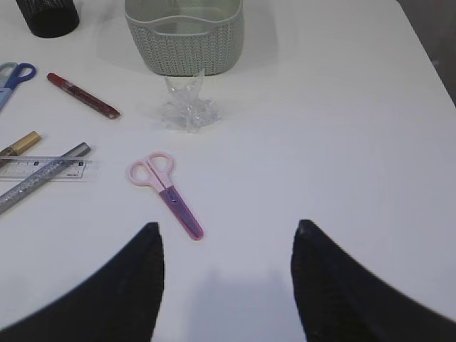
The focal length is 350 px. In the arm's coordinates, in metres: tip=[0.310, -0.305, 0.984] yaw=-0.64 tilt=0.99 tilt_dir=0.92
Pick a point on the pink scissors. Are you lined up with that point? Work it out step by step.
Pink scissors: at (165, 192)
Spot straight below the gripper: (218, 321)
Error right in the picture ~ -0.057 m
Error up in the picture ~ 0.131 m
Picture right, in the arm's axes = (cos(yaw), sin(yaw)) = (cos(-0.64), sin(-0.64)) = (0.802, -0.597)
Picture up, in the arm's axes = (-sin(yaw), cos(yaw)) = (0.597, 0.802)
Move = error right * picture right + error up * picture up = -0.057 * (0.802, -0.597) + 0.131 * (0.597, 0.802) = (0.032, 0.139) m
New position = tip + move = (0.310, -0.305) + (0.032, 0.139) = (0.342, -0.166) m
Distance to move = sqrt(0.032**2 + 0.139**2) = 0.143 m
Lined up (within 0.02 m)? 0.143 >= 0.02, so no
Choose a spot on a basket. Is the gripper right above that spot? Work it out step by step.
Basket: at (184, 33)
Spot straight below the gripper: (218, 321)
Error right in the picture ~ -0.040 m
Error up in the picture ~ 0.322 m
Picture right, in the arm's axes = (cos(yaw), sin(yaw)) = (cos(-0.64), sin(-0.64)) = (0.802, -0.597)
Picture up, in the arm's axes = (-sin(yaw), cos(yaw)) = (0.597, 0.802)
Move = error right * picture right + error up * picture up = -0.040 * (0.802, -0.597) + 0.322 * (0.597, 0.802) = (0.160, 0.282) m
New position = tip + move = (0.310, -0.305) + (0.160, 0.282) = (0.470, -0.023) m
Distance to move = sqrt(0.160**2 + 0.282**2) = 0.324 m
Lined up (within 0.02 m)? 0.324 >= 0.02, so no
